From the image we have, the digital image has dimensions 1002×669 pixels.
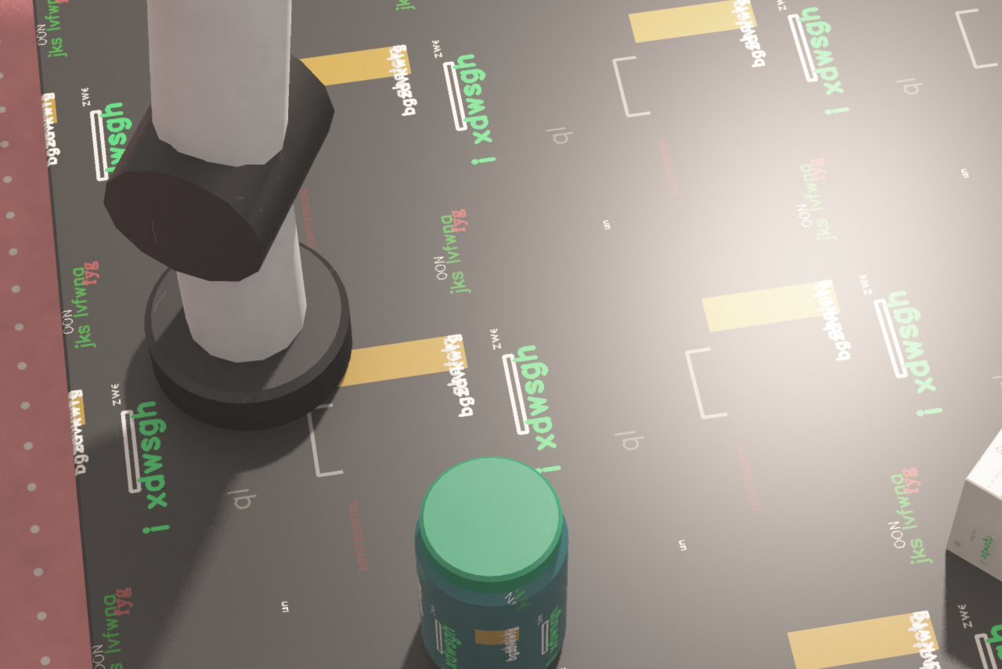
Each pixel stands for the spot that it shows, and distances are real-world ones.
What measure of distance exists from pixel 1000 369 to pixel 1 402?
1275 mm

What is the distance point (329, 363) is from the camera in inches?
51.54

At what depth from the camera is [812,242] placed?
1.386m

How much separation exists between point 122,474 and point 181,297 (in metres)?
0.097

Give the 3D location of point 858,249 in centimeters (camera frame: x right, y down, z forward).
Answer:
(19.3, -4.6, 138.3)

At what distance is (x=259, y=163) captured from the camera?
1.174 m

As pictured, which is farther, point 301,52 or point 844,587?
point 301,52

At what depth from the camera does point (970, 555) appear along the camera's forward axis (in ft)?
4.169

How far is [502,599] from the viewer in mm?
1162

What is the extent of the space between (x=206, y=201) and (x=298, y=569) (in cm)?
21.4

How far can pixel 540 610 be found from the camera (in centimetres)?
118.3

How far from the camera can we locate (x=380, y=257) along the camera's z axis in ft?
4.537

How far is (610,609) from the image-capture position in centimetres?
126.5

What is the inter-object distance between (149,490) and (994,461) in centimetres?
42.4

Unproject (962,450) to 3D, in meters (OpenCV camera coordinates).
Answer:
(0.237, 0.060, 1.313)

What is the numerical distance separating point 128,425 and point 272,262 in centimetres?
14.2

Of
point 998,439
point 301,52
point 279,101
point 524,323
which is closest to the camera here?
point 279,101

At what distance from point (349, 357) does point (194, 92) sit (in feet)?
0.837

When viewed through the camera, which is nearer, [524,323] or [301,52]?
[524,323]

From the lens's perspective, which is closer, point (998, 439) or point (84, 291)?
point (998, 439)

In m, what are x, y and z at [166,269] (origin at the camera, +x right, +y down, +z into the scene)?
(-0.181, -0.035, 1.380)

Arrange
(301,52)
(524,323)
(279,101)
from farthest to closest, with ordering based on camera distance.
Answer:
(301,52), (524,323), (279,101)

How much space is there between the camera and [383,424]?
1.325 m
